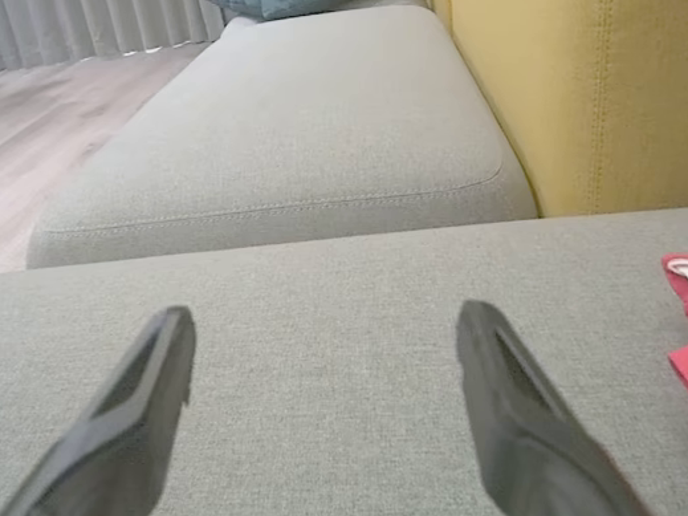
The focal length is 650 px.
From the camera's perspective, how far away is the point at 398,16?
143.4cm

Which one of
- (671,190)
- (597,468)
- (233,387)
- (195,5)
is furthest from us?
(195,5)

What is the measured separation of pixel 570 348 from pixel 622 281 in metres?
0.078

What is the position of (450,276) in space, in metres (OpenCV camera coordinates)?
(0.066, 0.012, 0.411)

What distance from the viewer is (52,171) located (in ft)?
6.558

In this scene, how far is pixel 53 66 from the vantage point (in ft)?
12.325

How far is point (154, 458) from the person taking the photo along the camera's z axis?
8.4cm

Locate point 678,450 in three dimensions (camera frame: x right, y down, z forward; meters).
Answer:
(0.135, 0.078, 0.268)

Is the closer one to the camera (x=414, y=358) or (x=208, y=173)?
(x=414, y=358)

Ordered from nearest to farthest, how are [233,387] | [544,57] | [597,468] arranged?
[597,468] < [233,387] < [544,57]

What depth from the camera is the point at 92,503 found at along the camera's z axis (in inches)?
2.83

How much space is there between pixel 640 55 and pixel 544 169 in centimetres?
16.9

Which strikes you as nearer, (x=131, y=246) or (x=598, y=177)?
(x=598, y=177)

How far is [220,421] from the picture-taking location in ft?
1.021

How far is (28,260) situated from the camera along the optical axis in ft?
2.354

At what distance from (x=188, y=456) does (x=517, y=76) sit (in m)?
0.617

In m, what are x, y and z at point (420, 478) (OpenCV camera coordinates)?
(0.032, 0.091, 0.269)

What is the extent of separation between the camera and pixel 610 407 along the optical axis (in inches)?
11.49

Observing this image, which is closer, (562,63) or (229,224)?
(562,63)

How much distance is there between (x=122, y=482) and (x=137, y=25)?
4.071 metres

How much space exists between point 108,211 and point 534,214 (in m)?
0.457

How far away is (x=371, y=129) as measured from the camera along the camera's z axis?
0.749m

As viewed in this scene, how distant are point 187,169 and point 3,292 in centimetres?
29.0
